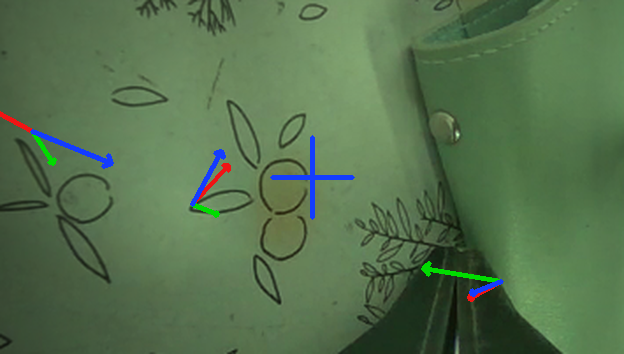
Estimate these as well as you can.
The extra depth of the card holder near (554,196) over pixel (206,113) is 32 mm.
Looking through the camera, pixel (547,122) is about 140 mm away.
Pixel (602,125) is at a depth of 151 mm.
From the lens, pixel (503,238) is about 144 mm away.
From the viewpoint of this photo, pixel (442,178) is 149 mm away.
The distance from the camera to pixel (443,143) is 140 mm.
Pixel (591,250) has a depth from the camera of 157 mm.
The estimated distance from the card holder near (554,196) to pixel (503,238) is 14 mm.
